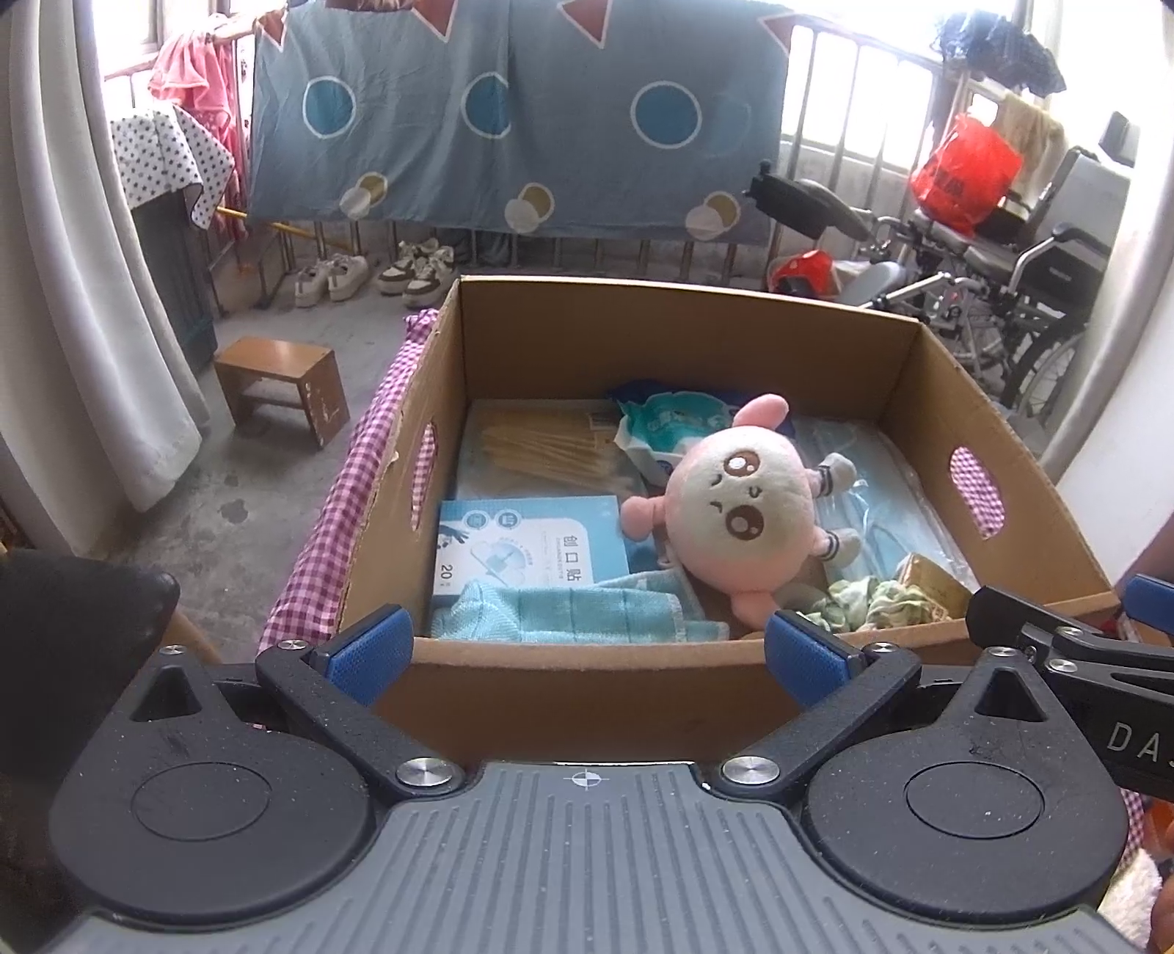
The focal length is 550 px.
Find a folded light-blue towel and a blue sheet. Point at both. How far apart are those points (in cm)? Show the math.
Folded light-blue towel: pixel (566, 613), depth ≈ 27.0 cm
Blue sheet: pixel (514, 118), depth ≈ 134.4 cm
Offset in the image plane ≈ 115.0 cm
Depth offset = 134.4 − 27.0 = 107.4 cm
Straight-line distance = √(offset in the image plane² + depth offset²) = √(115.0² + 107.4²) = 157.4 cm
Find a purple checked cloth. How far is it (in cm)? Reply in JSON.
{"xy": [345, 500], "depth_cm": 31.6}
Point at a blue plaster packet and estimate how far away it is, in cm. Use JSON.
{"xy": [529, 544], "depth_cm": 30.3}
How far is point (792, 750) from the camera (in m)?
0.06
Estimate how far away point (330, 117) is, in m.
1.30
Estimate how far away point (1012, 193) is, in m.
1.04
